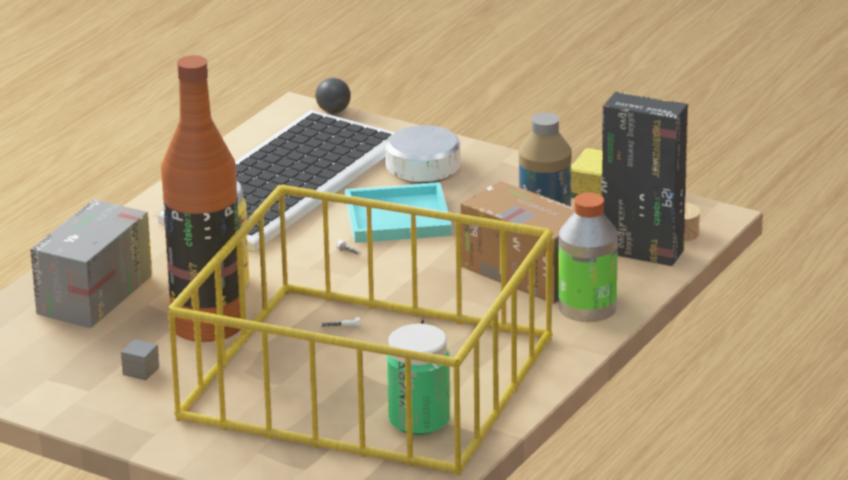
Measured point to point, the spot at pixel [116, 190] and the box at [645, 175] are 2.04 metres apart.
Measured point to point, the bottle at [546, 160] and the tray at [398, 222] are 0.18 metres apart.
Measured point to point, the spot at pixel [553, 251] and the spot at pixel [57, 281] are 0.52 metres apart.
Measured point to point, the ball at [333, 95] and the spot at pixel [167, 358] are 0.57 metres apart.
